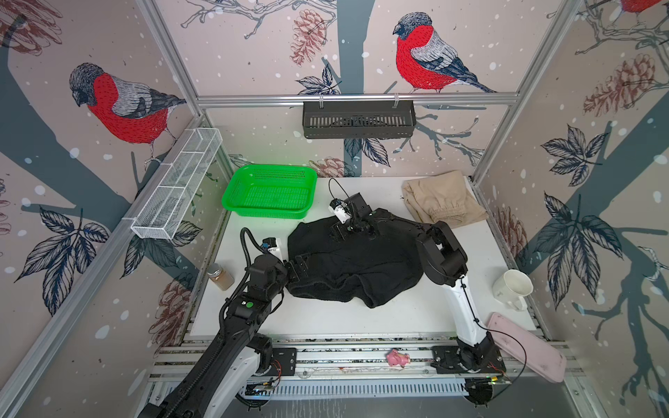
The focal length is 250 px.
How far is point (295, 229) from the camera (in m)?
1.021
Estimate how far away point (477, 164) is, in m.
1.205
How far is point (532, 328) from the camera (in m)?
0.805
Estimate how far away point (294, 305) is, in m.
0.865
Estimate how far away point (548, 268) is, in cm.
82.6
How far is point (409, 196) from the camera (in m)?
1.132
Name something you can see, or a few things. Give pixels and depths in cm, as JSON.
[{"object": "white mug", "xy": [509, 288], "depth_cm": 78.0}, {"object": "pink cloth", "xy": [540, 360], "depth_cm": 71.3}, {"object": "aluminium base rail", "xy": [391, 366], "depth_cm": 73.8}, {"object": "pink toy figure", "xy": [394, 358], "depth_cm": 72.4}]
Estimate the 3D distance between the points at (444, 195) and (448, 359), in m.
0.642
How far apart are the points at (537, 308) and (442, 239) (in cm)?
57.3
